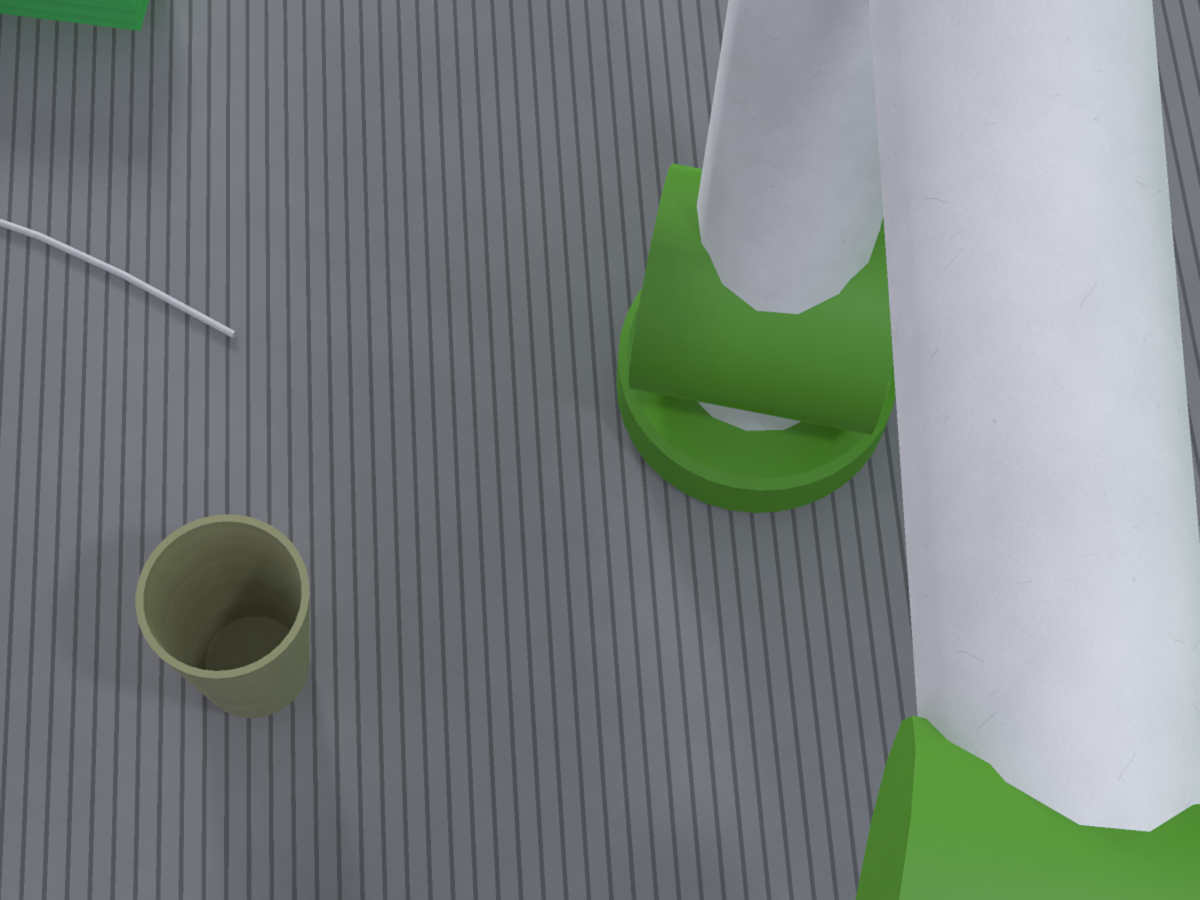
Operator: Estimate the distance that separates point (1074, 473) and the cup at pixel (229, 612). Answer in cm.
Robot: approximately 48.5 cm
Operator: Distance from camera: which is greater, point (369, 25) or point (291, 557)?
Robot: point (369, 25)
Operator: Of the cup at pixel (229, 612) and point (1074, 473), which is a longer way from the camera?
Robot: the cup at pixel (229, 612)
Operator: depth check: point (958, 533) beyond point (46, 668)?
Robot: nope
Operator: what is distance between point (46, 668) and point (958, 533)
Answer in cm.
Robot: approximately 51.2 cm
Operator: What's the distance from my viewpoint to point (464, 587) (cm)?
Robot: approximately 90.9 cm
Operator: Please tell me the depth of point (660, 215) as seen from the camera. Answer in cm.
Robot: approximately 82.7 cm
